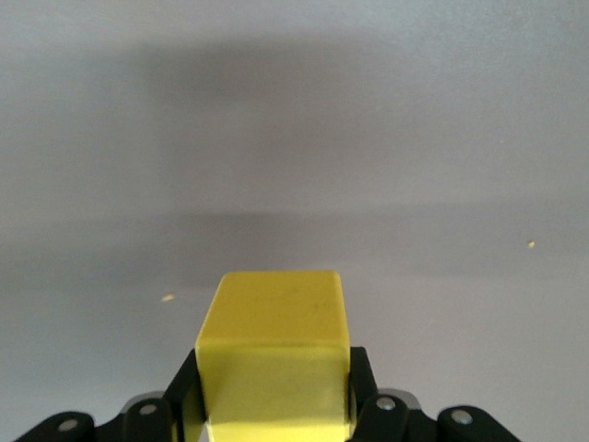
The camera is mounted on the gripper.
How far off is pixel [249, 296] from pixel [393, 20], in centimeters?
16
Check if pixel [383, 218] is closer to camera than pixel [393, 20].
no
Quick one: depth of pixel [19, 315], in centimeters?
32
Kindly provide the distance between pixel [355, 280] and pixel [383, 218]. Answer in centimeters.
5
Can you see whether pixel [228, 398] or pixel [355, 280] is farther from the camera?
pixel [355, 280]
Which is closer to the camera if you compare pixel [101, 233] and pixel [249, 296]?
pixel [249, 296]
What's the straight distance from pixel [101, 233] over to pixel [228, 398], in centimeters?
19
